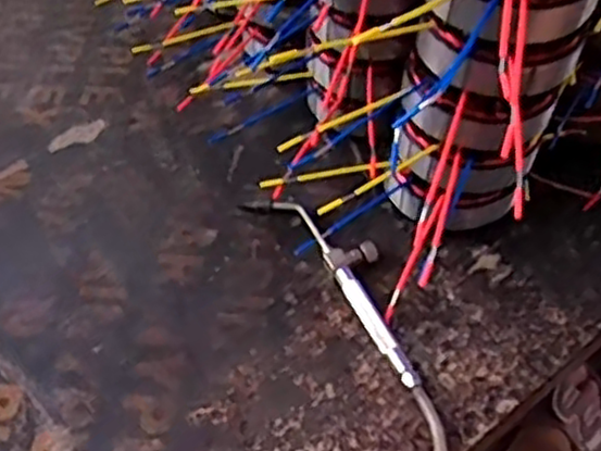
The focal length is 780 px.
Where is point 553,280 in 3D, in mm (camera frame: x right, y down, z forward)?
(157, 35, 502)

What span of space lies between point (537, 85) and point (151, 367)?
26.9 cm

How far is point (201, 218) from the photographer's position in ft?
1.76

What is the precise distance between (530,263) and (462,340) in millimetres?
76

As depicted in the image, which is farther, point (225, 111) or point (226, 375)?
point (225, 111)

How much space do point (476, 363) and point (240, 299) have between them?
0.484 feet

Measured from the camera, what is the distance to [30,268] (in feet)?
1.65

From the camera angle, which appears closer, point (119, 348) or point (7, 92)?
point (119, 348)

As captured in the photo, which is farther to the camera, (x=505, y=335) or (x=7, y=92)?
(x=7, y=92)

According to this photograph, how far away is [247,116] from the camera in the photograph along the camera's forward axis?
23.84 inches

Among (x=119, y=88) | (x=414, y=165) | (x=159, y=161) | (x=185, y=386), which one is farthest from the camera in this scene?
(x=119, y=88)

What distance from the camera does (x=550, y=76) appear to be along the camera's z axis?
0.43 meters

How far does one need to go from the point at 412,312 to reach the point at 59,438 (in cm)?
22.4

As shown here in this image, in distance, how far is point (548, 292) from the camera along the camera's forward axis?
0.50 metres

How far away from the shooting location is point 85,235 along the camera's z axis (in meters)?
0.52

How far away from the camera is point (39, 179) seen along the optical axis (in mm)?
556

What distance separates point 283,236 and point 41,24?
0.32 meters

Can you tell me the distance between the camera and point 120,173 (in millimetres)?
560

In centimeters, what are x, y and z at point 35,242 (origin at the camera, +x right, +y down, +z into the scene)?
(-18.1, 1.2, 51.8)

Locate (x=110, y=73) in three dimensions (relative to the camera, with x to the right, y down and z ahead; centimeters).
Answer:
(-15.7, -12.5, 63.7)

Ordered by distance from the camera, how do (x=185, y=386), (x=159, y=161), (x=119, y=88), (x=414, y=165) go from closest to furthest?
(x=185, y=386) → (x=414, y=165) → (x=159, y=161) → (x=119, y=88)

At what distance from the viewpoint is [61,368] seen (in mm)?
458
